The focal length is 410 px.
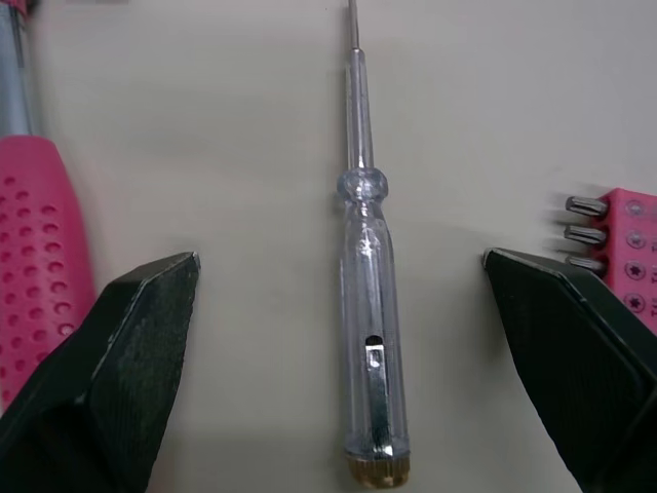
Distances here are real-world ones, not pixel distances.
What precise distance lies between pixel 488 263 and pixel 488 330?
16 millimetres

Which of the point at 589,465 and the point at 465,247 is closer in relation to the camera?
the point at 589,465

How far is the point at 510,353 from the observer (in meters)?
0.096

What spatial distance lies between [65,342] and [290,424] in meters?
0.052

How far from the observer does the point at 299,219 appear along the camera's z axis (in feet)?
0.349

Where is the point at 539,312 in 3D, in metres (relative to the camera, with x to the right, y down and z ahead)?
(0.040, 0.013, 0.076)

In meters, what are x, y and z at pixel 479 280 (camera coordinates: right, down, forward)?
(0.038, 0.009, 0.102)

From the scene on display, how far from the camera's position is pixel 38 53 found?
11.7 cm

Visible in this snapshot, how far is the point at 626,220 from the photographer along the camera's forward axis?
10.0 centimetres

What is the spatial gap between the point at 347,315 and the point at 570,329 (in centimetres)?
4.6

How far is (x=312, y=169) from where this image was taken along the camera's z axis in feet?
0.360

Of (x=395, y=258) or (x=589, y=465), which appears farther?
(x=395, y=258)

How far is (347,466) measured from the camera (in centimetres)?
9.0

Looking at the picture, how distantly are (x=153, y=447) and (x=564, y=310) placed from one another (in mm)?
76

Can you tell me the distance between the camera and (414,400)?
9.3 centimetres

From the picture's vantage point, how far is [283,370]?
0.097 metres

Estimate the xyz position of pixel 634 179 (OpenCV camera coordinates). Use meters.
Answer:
(0.083, -0.018, 0.107)

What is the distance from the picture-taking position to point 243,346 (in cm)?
9.8

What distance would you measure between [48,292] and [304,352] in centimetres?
5.9

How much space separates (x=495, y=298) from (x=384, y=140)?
51 mm
